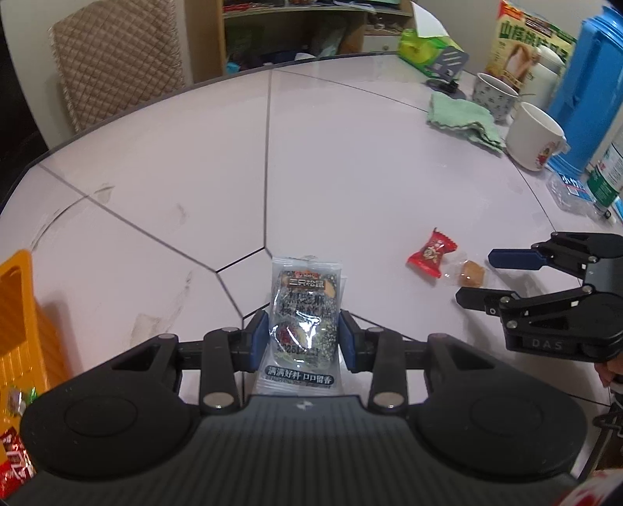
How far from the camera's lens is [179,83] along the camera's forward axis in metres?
0.847

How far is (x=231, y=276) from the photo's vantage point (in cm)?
21.9

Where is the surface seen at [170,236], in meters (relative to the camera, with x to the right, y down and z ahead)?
(-0.117, -0.009, 0.237)

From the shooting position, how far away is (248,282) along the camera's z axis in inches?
8.53

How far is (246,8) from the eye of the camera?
647 mm

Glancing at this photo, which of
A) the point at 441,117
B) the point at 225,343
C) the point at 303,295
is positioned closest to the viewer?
the point at 225,343

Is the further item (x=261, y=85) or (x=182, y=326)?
(x=261, y=85)

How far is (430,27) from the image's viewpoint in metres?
0.446

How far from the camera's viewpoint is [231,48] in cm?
101.3

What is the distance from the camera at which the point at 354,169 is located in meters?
0.299

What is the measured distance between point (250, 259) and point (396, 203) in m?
0.151

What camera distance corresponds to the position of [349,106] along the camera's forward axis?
0.383m

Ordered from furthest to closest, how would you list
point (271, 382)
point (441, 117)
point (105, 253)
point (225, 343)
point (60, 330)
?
point (441, 117) → point (105, 253) → point (60, 330) → point (271, 382) → point (225, 343)

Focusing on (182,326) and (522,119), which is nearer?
(182,326)

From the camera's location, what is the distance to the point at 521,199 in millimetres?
302

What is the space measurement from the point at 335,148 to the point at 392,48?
44.67 inches

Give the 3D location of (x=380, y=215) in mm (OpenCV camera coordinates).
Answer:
(72, -29, 264)

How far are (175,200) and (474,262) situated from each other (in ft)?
0.927

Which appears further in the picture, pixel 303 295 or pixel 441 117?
pixel 441 117

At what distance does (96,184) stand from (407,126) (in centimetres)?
41.1

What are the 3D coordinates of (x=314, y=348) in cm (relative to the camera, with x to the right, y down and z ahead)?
(0.5, 5.2, 14.1)

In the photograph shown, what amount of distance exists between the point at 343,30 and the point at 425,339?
123.0cm

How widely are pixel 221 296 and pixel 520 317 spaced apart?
0.210 metres
